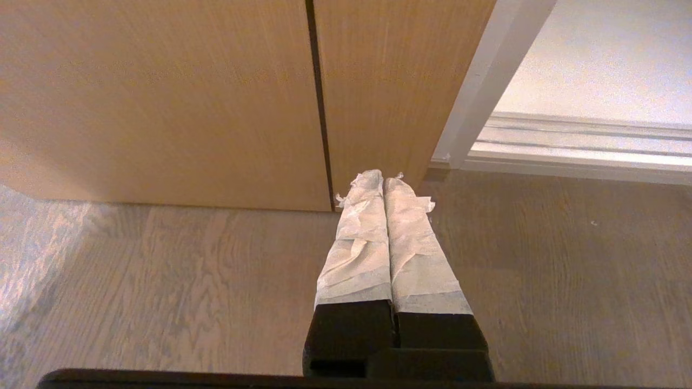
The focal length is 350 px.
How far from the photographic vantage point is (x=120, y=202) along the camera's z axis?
763mm

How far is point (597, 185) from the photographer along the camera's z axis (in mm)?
798

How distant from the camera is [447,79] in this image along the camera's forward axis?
37.8 centimetres

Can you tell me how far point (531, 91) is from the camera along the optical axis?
2.644 feet

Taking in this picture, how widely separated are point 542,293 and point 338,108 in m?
0.57

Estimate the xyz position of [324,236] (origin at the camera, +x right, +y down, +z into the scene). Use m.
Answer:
(-0.049, 0.083, 0.747)

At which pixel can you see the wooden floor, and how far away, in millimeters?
(162, 280), 712 millimeters

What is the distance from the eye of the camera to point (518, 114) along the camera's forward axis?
0.78m

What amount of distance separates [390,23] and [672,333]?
80.8 cm

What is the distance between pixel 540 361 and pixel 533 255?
0.668 ft

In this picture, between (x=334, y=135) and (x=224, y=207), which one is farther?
(x=224, y=207)

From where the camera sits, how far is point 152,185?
2.189 ft

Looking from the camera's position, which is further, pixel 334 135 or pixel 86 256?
pixel 86 256

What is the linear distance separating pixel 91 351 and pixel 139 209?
0.956ft

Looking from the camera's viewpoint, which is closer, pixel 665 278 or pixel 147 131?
pixel 147 131

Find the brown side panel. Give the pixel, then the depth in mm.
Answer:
[162, 96], 425 mm

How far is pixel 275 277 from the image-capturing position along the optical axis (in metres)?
0.71

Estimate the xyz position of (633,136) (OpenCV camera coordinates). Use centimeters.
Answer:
(63.1, -13.3, 76.6)

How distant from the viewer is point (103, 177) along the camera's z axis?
646 mm
